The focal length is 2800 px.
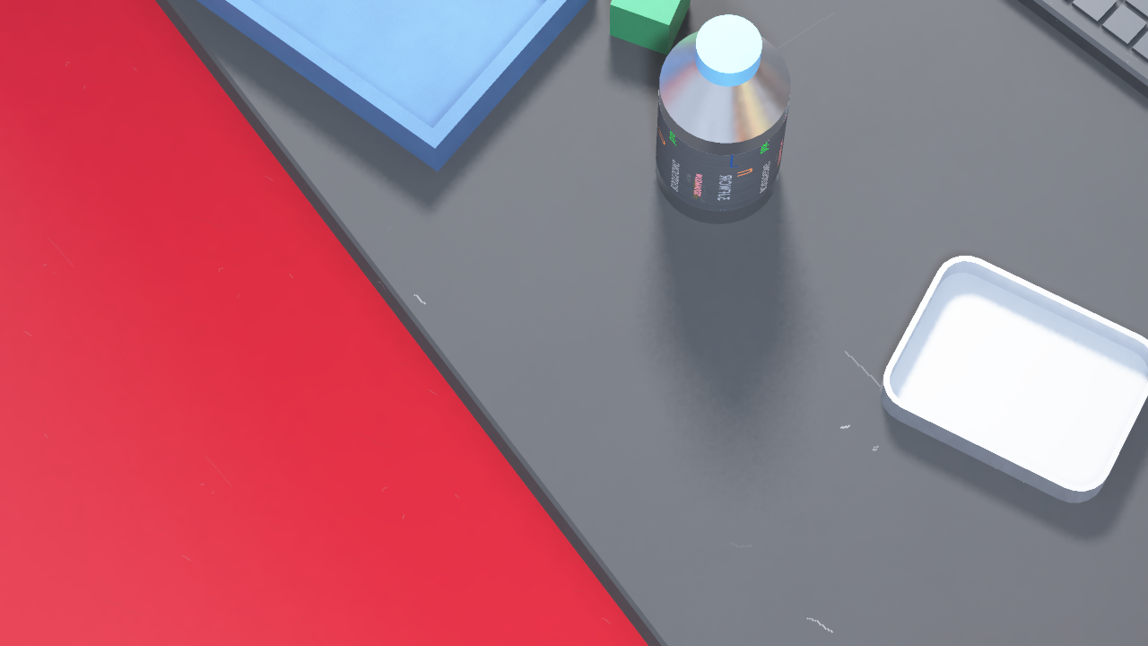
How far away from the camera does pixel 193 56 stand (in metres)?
2.420

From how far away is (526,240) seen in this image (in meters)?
1.371

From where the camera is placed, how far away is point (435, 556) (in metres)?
2.244

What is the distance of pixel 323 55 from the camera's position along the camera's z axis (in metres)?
1.381

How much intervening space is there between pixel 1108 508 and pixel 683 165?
0.257 metres

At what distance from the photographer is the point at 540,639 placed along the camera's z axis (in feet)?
7.272

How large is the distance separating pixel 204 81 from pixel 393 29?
1.025 m

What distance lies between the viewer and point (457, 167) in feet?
4.547

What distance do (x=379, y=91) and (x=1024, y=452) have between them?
36.6cm

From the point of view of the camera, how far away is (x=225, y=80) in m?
1.414

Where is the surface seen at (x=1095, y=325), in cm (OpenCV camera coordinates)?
(25.0, 0.1, 133.9)

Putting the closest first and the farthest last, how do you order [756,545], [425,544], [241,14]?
[756,545], [241,14], [425,544]

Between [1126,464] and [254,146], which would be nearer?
[1126,464]

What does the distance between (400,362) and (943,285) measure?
1.006m

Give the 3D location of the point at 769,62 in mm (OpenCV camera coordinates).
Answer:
(90, -120, 1290)

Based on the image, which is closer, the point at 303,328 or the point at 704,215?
the point at 704,215

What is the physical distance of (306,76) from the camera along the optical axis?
4.605 feet

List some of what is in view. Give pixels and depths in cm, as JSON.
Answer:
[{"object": "bottle", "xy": [721, 121], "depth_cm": 128.5}]
